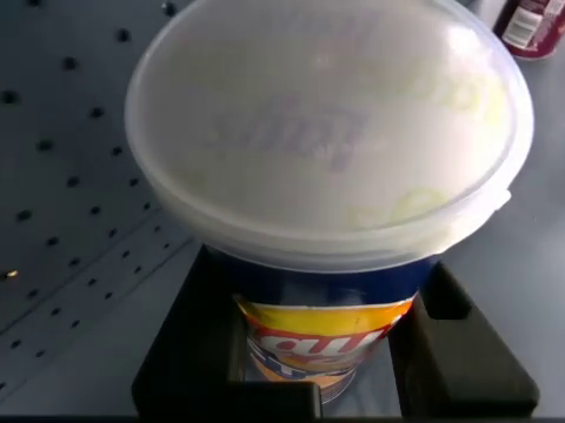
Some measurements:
Am I right that the point at (560, 223) is closer to the camera than the point at (554, 324), or not? True or false?
Answer:
false
Could you estimate how far the point at (546, 334) is from the camera?
Answer:
241 mm
Would you say the point at (544, 274) sits under 600 mm away from the camera? True or false?
Answer:
true
Checking: how far is the point at (551, 233) from my camera right now?
Answer:
284 mm
How far does the camera sit from the point at (47, 402)?
Answer:
233 mm
